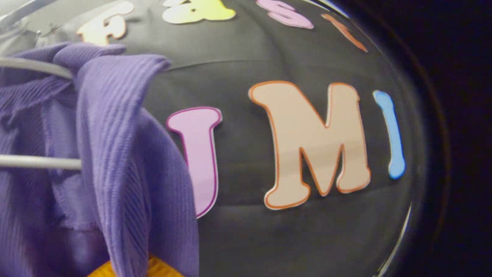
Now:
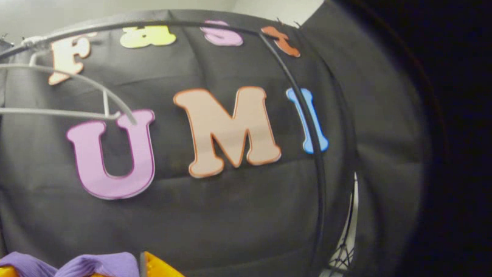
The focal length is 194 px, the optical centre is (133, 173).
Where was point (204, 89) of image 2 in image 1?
[288, 81]
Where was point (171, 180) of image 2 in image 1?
[237, 208]
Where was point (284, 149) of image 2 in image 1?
[373, 173]
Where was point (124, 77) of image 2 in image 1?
[176, 60]
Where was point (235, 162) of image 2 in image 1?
[323, 190]
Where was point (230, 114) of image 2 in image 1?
[323, 120]
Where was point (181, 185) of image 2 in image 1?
[249, 216]
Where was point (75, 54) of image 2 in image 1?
[108, 35]
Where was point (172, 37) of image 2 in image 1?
[230, 12]
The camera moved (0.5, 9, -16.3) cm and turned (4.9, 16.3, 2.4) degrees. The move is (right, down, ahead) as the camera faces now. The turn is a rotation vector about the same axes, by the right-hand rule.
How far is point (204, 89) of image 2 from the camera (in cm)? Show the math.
In image 1: (288, 81)
Lens distortion: too large to triangulate
Estimated depth ≈ 54.8 cm
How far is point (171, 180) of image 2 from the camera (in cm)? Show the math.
In image 1: (237, 208)
Lens distortion: too large to triangulate
Estimated depth ≈ 56.1 cm
